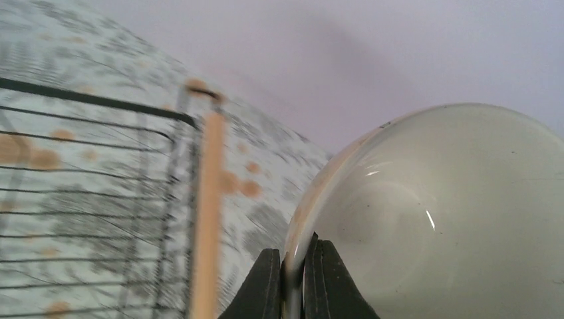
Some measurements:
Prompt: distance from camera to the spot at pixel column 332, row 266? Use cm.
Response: 7.1 centimetres.

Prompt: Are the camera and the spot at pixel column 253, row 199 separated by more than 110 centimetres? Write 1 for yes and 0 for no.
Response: 0

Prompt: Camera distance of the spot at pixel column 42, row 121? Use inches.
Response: 15.3 inches.

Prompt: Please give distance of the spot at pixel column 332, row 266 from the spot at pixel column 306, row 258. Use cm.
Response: 0.9 centimetres.

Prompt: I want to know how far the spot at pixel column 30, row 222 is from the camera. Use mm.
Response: 342 millimetres.

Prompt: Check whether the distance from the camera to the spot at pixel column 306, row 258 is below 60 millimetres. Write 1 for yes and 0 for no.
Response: 0

